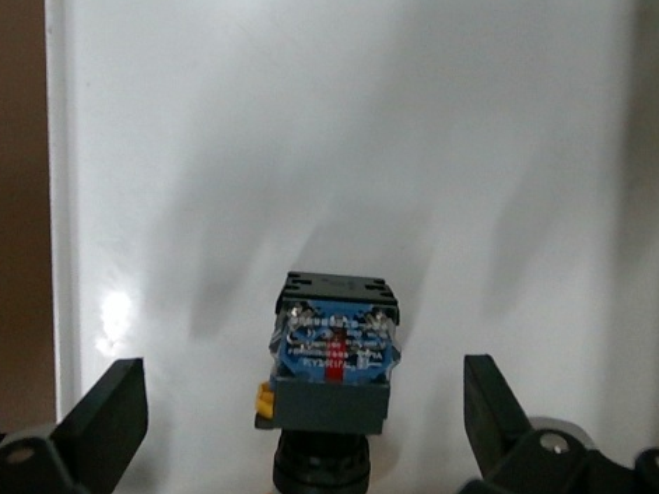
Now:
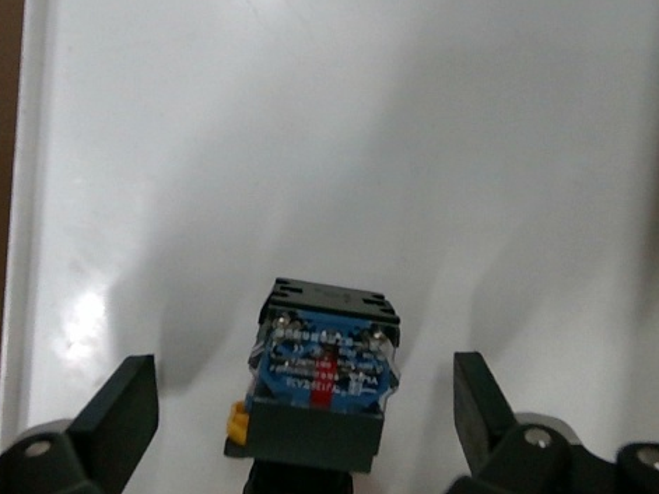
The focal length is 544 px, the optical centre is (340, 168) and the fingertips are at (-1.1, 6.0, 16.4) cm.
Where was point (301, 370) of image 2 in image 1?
[315, 351]
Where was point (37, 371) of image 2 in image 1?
[85, 369]
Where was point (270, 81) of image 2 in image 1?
[268, 98]
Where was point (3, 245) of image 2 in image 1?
[48, 262]
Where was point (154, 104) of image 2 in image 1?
[167, 127]
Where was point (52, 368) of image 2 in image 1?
[98, 366]
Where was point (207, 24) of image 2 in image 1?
[208, 52]
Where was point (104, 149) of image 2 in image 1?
[126, 170]
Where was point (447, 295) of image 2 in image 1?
[444, 267]
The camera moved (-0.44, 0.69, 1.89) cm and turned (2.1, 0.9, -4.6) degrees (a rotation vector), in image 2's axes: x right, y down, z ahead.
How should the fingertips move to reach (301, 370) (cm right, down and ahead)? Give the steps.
Match in image 1: (315, 351)
Lens distortion: small, but the point shifts too little to triangulate reliably
Depth ~ 12.9 cm
Right of the camera = (x - centre x) * depth / focal length = (301 - 340) * 12.9 / 544 = -0.9 cm
Down from the camera = (y - centre y) * depth / focal length = (370 - 168) * 12.9 / 544 = 4.8 cm
Offset = (right, down, depth) - fingertips = (-0.9, 4.8, 12.9) - (-1.1, 6.0, 16.4) = (0.2, -1.2, -3.5) cm
Between the fingers? maybe
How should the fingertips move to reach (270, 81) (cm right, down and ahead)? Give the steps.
Match in image 1: (268, 98)
Lens distortion: small
Without the rotation = (268, 98) rotated by (-2.1, -0.9, 4.6) degrees = (265, 112)
Parallax in y = 112 - 81 = 31 px
Pixels from centre = 112 - 168 = -56 px
Depth = (focal length * move down - pixels from centre * move ahead) / parallax = (544 * 0.69 - (-56) * 1.89) / 31 = (375.36 - (-105.84)) / 31 = 481.2 / 31 = 15.5 cm
Right of the camera = (x - centre x) * depth / focal length = (270 - 340) * 15.5 / 544 = -2.0 cm
Down from the camera = (y - centre y) * depth / focal length = (81 - 168) * 15.5 / 544 = -2.5 cm
Offset = (right, down, depth) - fingertips = (-2.0, -2.5, 15.5) - (-1.1, 6.0, 16.4) = (-0.9, -8.5, -0.9) cm
Between the fingers? no
